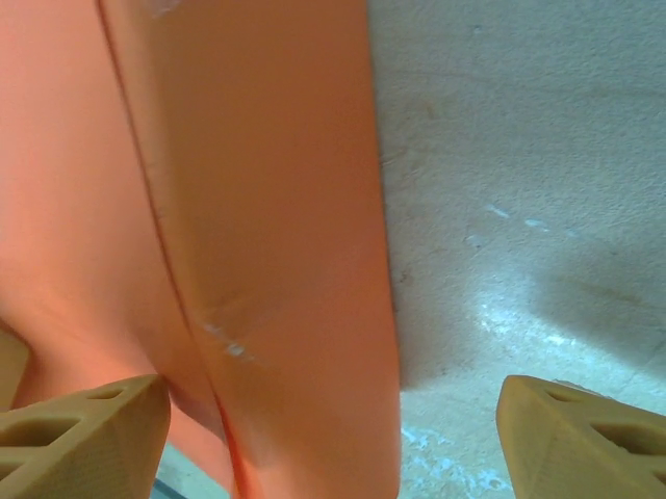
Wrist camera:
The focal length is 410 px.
> Looking at this photo, what's the depth of the spot at [465, 164]? Reply in plain English.
It's 106 millimeters away.
> i need the depth for the spot at [338, 43]
Reply in plain English.
It's about 95 millimeters away.
> Which of the spot at [196, 481] and the spot at [622, 193] is at the front, depth-wise? Reply in plain English.
The spot at [622, 193] is closest.
